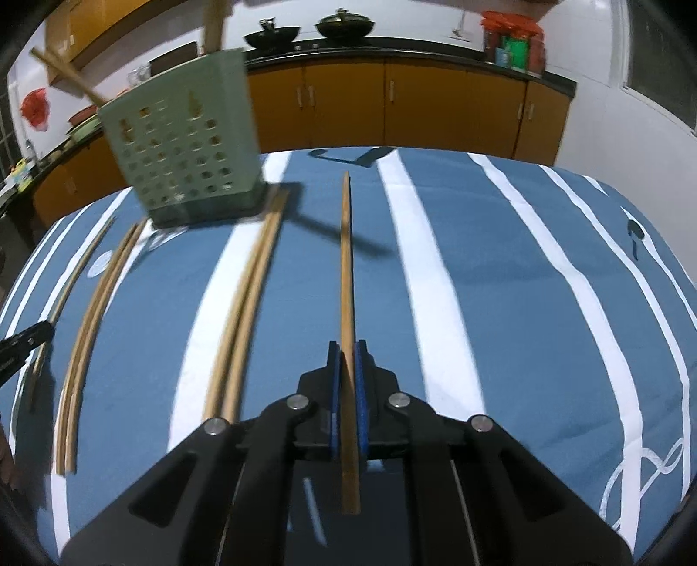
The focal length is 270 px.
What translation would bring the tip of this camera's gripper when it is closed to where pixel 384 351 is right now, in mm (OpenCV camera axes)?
(18, -2, 4)

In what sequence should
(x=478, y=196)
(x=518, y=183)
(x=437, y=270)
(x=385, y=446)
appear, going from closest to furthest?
(x=385, y=446) < (x=437, y=270) < (x=478, y=196) < (x=518, y=183)

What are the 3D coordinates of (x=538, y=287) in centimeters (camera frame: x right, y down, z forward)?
(13.7, 0.2, 15.5)

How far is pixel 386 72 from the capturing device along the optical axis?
37.30 inches

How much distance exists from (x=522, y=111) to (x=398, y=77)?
0.73m

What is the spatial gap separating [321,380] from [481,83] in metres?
1.51

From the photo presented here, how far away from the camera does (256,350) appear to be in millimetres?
135

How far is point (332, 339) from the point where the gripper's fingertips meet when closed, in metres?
0.01

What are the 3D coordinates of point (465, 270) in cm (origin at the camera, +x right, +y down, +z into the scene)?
(8.0, -0.9, 16.8)

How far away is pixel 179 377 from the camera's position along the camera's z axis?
0.12 meters

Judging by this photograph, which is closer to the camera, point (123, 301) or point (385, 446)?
point (385, 446)

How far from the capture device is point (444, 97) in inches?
40.37

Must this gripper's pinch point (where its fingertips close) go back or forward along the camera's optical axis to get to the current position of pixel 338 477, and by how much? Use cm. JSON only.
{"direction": "back", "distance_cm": 3.6}

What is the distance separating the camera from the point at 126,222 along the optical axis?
0.24 m

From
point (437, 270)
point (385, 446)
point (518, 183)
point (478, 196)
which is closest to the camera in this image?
point (385, 446)

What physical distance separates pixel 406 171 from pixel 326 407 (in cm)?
25.2

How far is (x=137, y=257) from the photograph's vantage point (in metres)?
0.19

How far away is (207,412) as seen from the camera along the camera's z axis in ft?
0.36

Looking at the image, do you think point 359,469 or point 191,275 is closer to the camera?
point 359,469

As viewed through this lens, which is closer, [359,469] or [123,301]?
[359,469]

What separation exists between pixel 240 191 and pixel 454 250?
0.575ft

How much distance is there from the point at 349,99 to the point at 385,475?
53.62 inches

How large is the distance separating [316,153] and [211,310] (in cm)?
23.1

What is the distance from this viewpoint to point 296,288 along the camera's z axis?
16.2 centimetres

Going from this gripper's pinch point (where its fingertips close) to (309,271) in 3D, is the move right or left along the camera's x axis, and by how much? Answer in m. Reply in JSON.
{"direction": "left", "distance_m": 0.025}

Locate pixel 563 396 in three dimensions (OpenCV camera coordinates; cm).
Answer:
(12.2, 6.4, 10.3)

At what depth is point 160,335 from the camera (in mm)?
141
